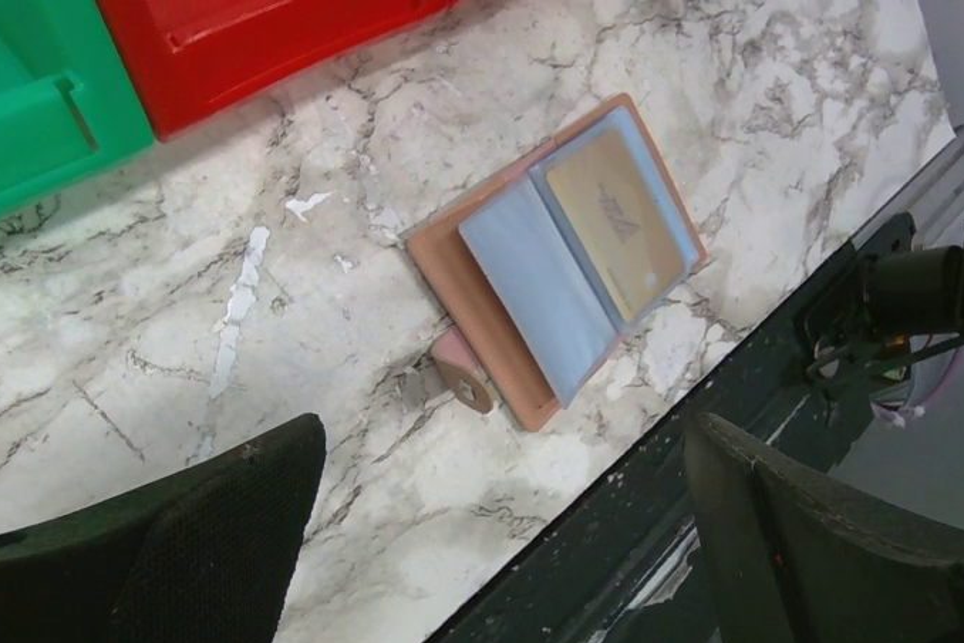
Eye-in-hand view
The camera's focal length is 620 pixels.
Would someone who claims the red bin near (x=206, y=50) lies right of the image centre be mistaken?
yes
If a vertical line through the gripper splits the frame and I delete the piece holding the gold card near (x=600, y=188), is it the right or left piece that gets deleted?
right
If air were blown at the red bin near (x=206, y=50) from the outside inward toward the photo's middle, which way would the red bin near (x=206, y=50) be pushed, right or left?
right
